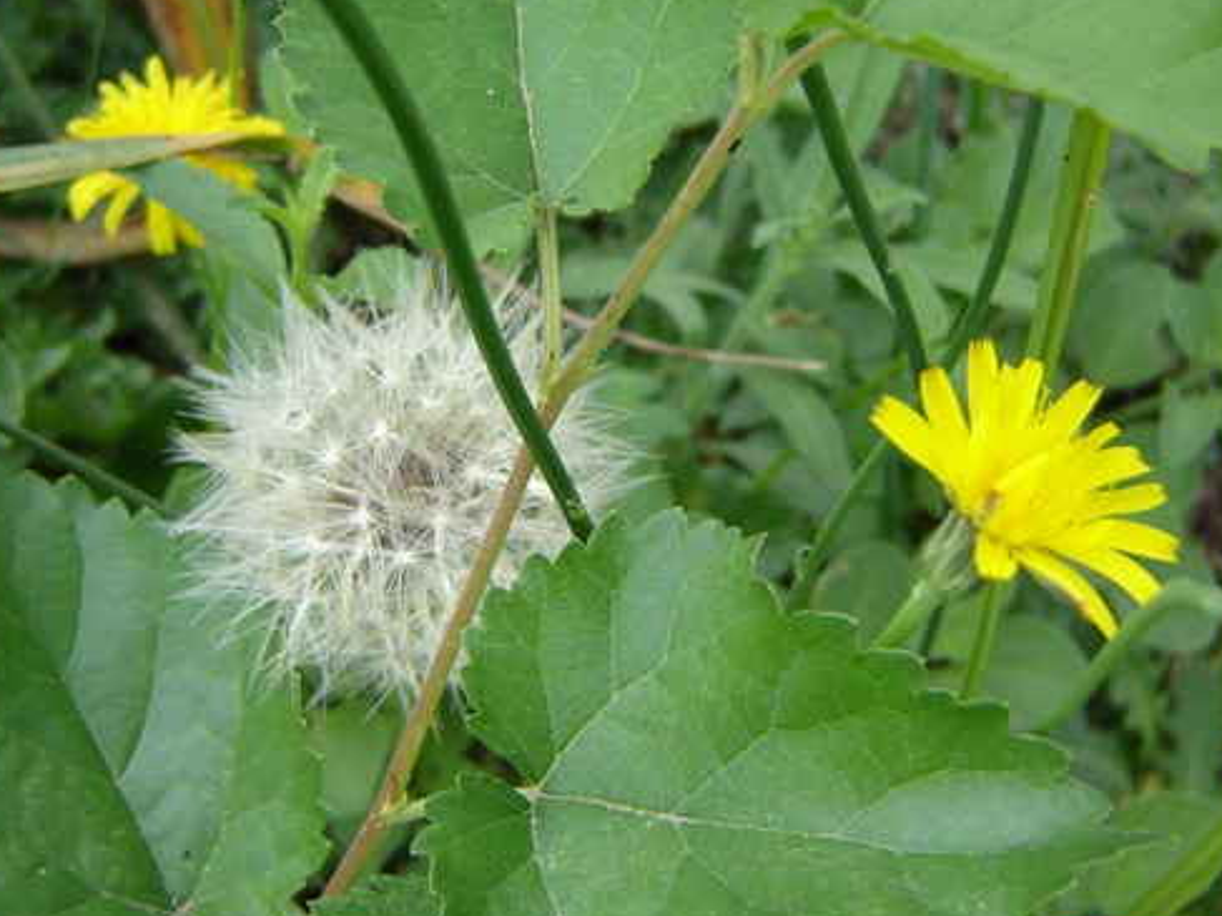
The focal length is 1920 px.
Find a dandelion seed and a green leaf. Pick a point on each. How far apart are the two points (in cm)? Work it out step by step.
Dandelion seed: at (377, 480), depth ≈ 21.5 cm
Green leaf: at (96, 741), depth ≈ 20.1 cm
Offset across the image ≈ 3.8 cm
Depth offset = 21.5 - 20.1 = 1.4 cm
Total distance = √(offset across the image² + depth offset²) = √(3.8² + 1.4²) = 4.0 cm
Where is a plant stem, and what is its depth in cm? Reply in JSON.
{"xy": [520, 465], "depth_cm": 18.8}
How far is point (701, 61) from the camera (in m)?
0.183
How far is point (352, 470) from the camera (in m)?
0.216
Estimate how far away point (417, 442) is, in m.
0.218
